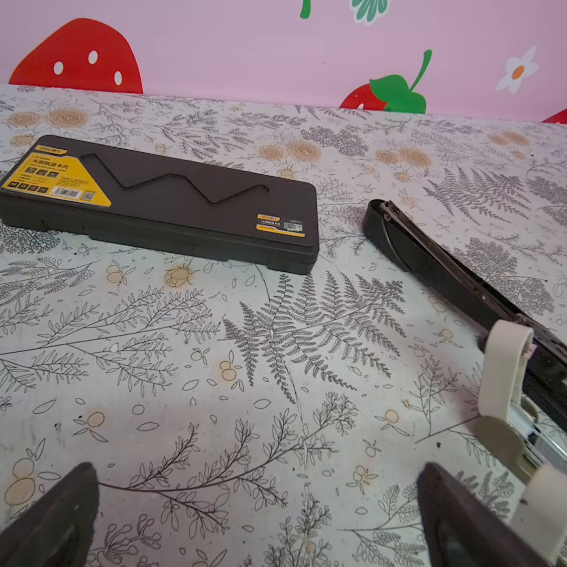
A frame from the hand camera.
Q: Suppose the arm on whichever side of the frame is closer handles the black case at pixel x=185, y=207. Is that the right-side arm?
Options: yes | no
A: no
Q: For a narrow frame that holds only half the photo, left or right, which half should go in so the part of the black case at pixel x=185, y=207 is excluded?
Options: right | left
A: right
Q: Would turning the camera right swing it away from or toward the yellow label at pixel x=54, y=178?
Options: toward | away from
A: away from
